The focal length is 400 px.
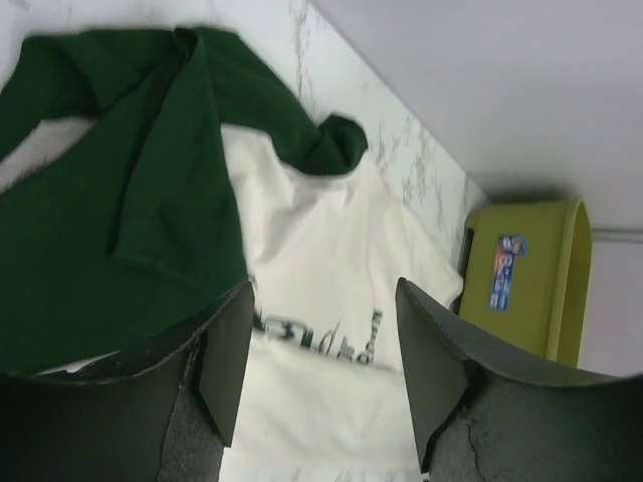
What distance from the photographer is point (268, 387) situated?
0.389 meters

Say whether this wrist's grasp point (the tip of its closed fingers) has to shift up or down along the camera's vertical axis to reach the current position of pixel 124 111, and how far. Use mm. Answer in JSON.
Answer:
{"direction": "up", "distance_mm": 106}

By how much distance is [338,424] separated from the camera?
472 millimetres

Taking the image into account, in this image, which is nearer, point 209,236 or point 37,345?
point 37,345

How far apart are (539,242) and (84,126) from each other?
1.943 ft

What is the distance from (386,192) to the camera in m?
0.504

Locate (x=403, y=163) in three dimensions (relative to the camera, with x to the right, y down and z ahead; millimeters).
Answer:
(105, -110, 545)

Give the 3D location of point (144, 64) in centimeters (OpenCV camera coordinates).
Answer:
(-12.8, -12.4, 27.2)

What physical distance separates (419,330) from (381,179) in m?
0.382

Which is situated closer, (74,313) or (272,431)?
(74,313)

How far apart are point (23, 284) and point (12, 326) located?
0.085 ft

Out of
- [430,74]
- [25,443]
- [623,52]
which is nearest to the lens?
[25,443]

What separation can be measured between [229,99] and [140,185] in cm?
9.7

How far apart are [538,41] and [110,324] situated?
0.455m

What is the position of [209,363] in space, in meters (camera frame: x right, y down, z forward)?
(-0.028, 0.029, 0.094)

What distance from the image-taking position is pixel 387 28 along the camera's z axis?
0.418m

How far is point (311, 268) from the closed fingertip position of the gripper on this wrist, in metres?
0.277

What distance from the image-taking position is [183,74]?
284 millimetres

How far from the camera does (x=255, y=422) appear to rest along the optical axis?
1.249ft

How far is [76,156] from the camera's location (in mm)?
252

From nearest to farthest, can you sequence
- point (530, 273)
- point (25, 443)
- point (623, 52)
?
point (25, 443) < point (623, 52) < point (530, 273)

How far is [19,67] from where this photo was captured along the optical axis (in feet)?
0.761

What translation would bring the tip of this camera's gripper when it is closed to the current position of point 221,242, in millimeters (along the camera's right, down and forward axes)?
(-84, -19, 168)

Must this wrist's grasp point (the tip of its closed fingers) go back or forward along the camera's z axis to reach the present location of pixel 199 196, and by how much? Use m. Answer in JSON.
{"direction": "forward", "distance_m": 0.159}

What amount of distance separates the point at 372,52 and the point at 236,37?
194 millimetres

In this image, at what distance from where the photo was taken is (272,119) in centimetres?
33.7
